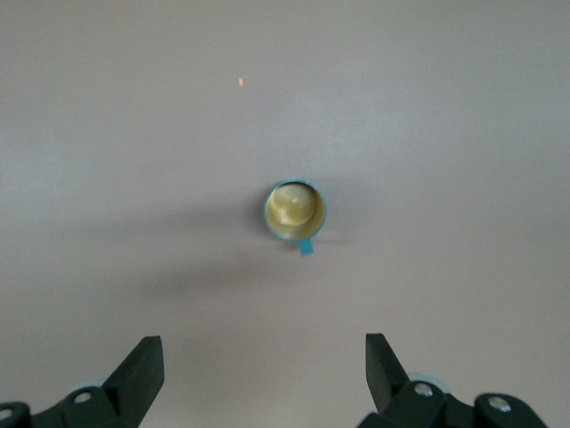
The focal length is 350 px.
the cup at (296, 202) alignment move from the tool axis:
right: 3 cm, up: 4 cm
the cup at (296, 202) approach depth from the gripper tips:
38 cm
